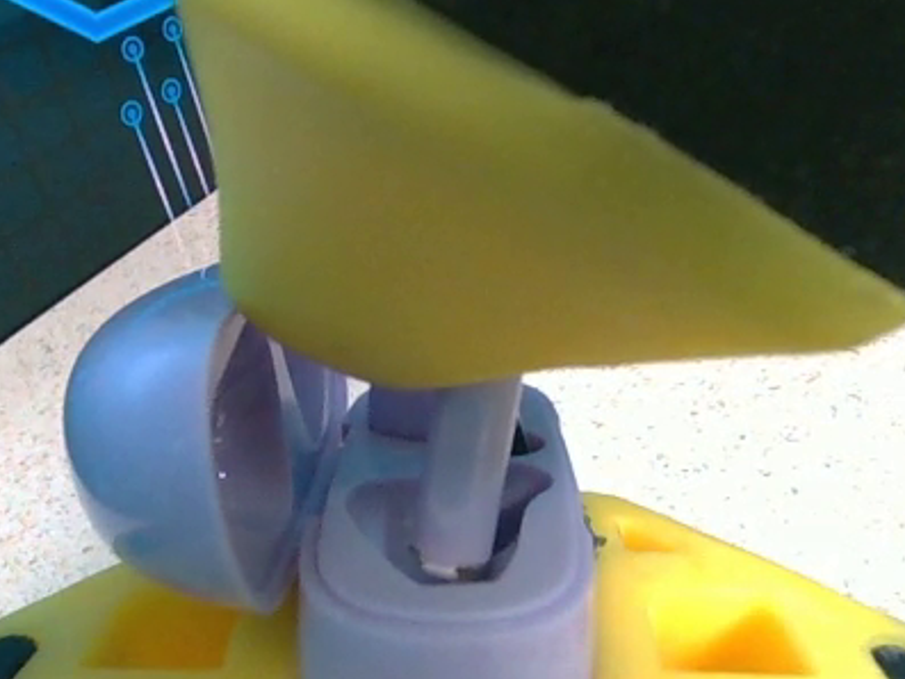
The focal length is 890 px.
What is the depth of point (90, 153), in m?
0.58
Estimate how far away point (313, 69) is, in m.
0.03
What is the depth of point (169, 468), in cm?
5.4
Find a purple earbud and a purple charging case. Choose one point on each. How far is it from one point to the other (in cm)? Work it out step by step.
Purple earbud: at (473, 475), depth ≈ 5.9 cm
Purple charging case: at (443, 611), depth ≈ 5.1 cm
Offset in the image plane ≈ 0.6 cm
Depth offset = 5.9 - 5.1 = 0.8 cm
Total distance = sqrt(offset in the image plane^2 + depth offset^2) = sqrt(0.6^2 + 0.8^2) = 1.0 cm
